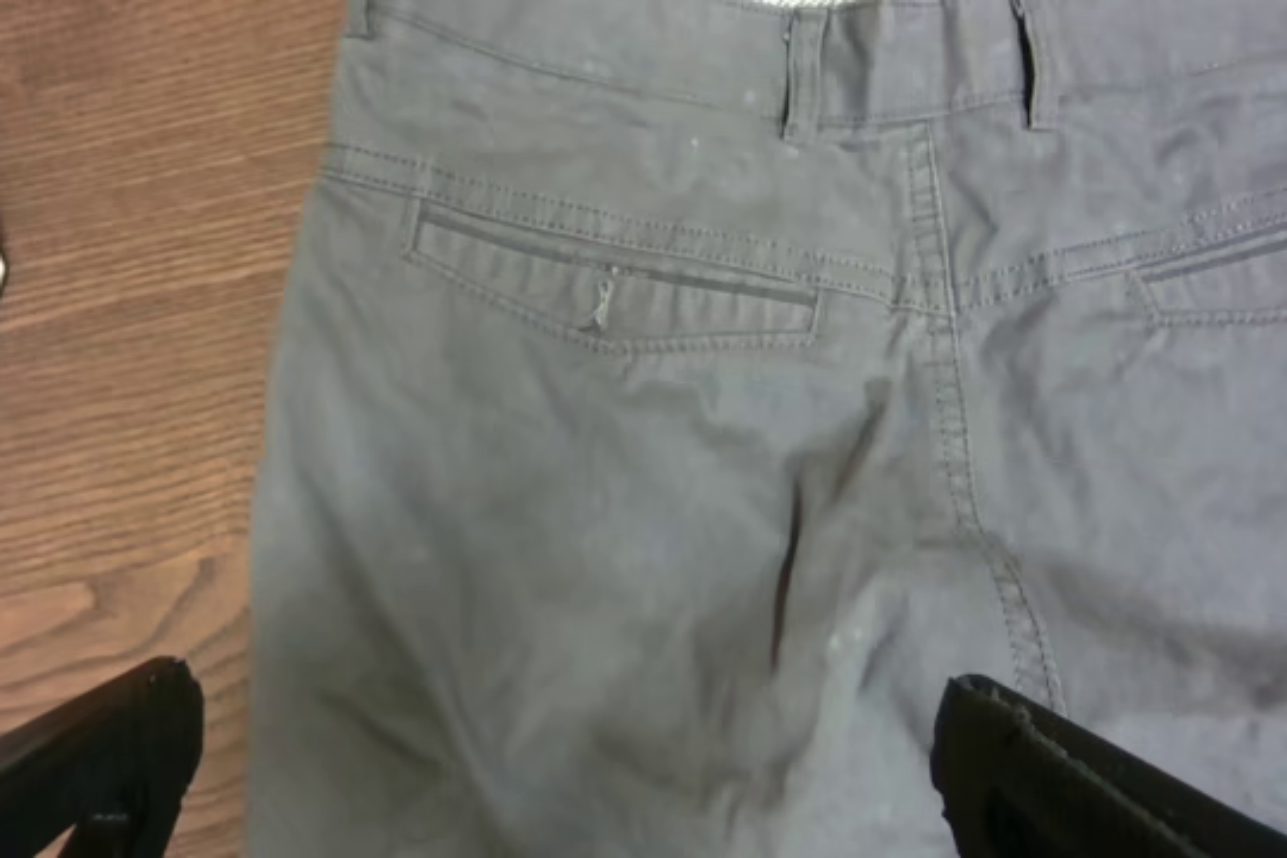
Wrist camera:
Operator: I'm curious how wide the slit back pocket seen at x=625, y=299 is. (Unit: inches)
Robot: Approx. 1.4 in.
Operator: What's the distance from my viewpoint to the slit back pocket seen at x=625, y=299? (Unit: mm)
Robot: Approx. 259 mm.
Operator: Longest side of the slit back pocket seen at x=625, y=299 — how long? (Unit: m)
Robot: Approx. 0.138 m.
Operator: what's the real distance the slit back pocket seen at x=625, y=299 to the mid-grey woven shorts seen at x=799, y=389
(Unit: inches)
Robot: Approx. 2.5 in.
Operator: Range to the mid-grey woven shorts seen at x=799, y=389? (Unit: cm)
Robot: Approx. 25.5 cm.
